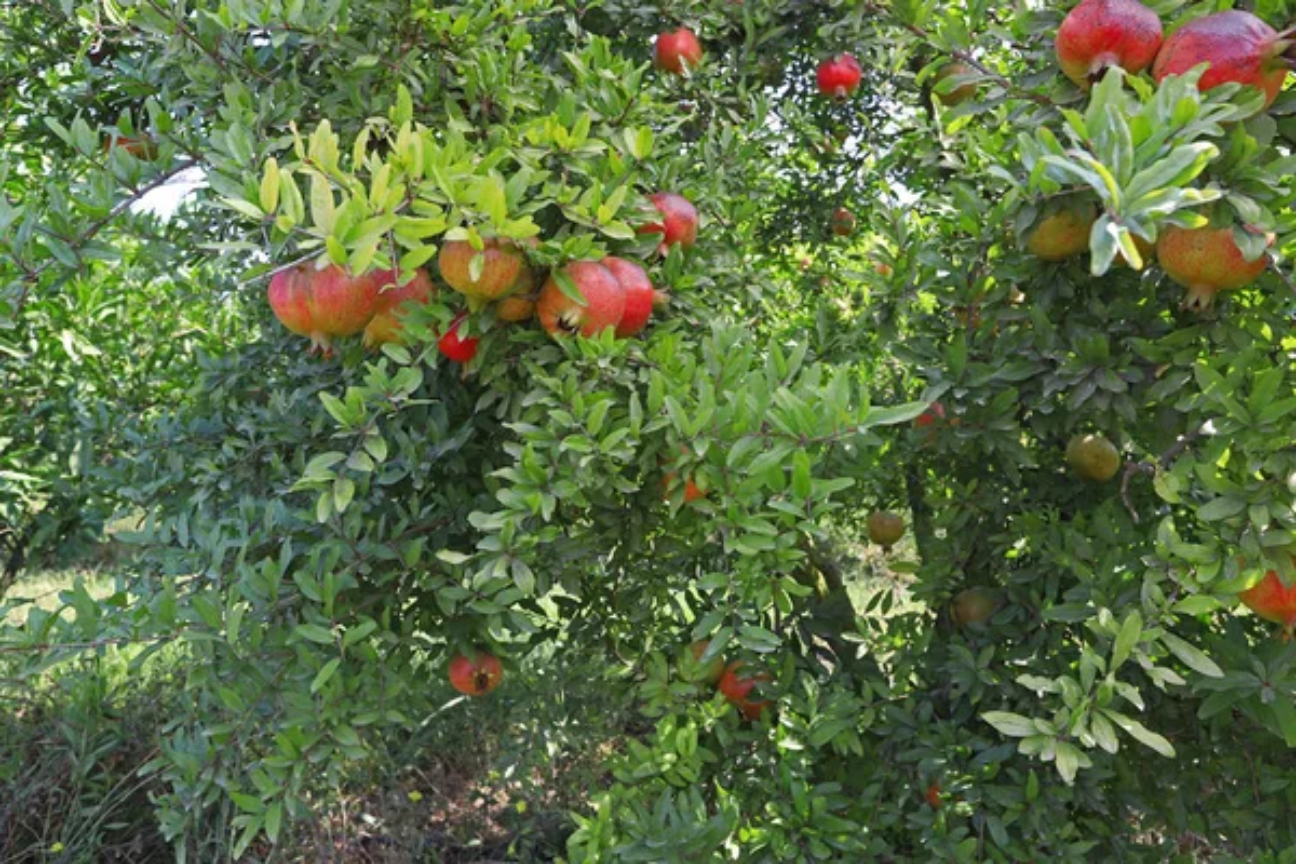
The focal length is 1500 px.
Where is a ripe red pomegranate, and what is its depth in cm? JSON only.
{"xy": [1227, 52], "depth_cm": 115.5}
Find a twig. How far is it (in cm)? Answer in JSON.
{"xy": [1156, 465], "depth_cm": 129.6}
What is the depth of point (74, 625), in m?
1.379
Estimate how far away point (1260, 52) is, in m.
1.162
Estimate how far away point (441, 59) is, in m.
1.535
